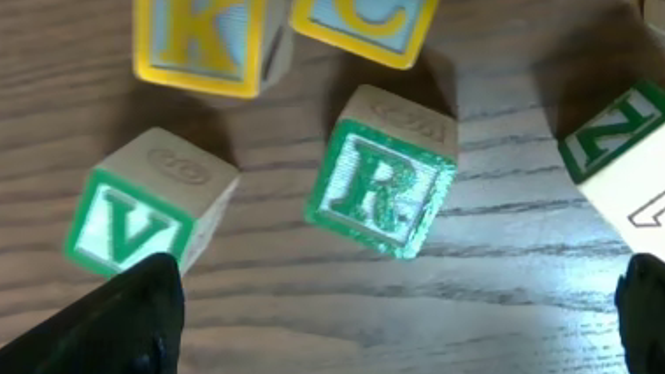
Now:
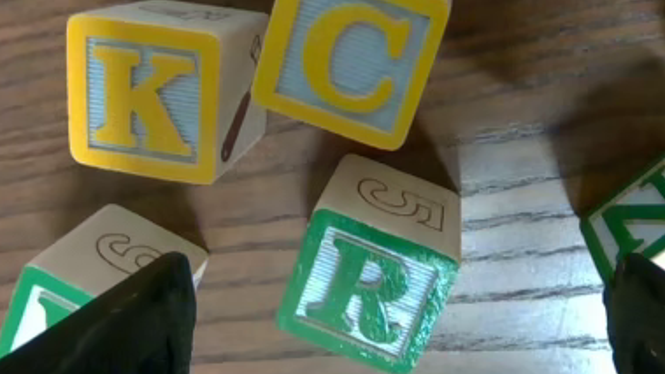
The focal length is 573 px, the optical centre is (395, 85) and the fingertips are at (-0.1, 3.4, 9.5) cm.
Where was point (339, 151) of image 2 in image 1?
[354, 82]
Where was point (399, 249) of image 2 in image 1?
[408, 152]
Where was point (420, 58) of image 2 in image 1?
out of view
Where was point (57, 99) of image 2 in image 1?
[107, 35]
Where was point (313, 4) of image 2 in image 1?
out of view
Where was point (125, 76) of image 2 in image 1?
[185, 5]
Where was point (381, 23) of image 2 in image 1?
out of view
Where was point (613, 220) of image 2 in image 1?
[584, 138]
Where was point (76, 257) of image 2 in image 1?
[132, 164]
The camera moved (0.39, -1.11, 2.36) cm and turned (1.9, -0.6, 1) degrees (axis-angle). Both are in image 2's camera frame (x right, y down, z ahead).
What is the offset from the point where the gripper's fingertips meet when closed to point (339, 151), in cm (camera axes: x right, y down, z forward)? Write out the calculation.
In image 1: (354, 82)
Lens distortion: small
Without the rotation = (354, 82) rotated by (-1.9, 0.6, -1) degrees = (360, 102)
Shift in y = 102 - 151 = -49 px
Pixels from centre = 102 - 85 = 17 px
Depth = (focal length * move down - pixels from centre * move ahead) / shift = (573 * (-1.11) - 17 * 2.36) / (-49) = (-636.03 - 40.12) / (-49) = -676.15 / (-49) = 13.8 cm
Right of the camera = (x - centre x) * depth / focal length = (339 - 395) * 13.8 / 573 = -1.3 cm
Down from the camera = (y - centre y) * depth / focal length = (151 - 85) * 13.8 / 573 = 1.6 cm
Offset = (right, down, depth) - fingertips = (-1.3, 1.6, 13.8) - (-0.1, 3.4, 9.5) = (-1.2, -1.8, 4.3) cm
If I closed now, would that point be between the fingertips? no
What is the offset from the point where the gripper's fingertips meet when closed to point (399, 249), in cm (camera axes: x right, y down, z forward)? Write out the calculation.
In image 1: (408, 152)
Lens distortion: small
Without the rotation = (408, 152) rotated by (-1.9, 0.6, -1) degrees = (415, 171)
Shift in y = 171 - 249 = -78 px
Pixels from centre = 171 - 85 = 86 px
Depth = (focal length * move down - pixels from centre * move ahead) / shift = (573 * (-1.11) - 86 * 2.36) / (-78) = (-636.03 - 202.96) / (-78) = -838.99 / (-78) = 10.8 cm
Right of the camera = (x - centre x) * depth / focal length = (399 - 395) * 10.8 / 573 = 0.1 cm
Down from the camera = (y - centre y) * depth / focal length = (249 - 85) * 10.8 / 573 = 3.1 cm
Offset = (right, down, depth) - fingertips = (0.1, 3.1, 10.8) - (-0.1, 3.4, 9.5) = (0.2, -0.3, 1.3) cm
If I closed now, would that point be between the fingertips? maybe
